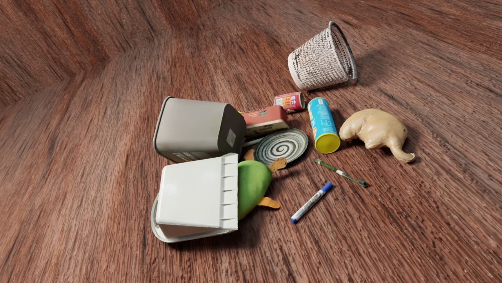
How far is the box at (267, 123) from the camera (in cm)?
120.9
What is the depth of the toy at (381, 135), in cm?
97.2
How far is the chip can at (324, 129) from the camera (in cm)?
110.2
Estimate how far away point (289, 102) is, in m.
1.237
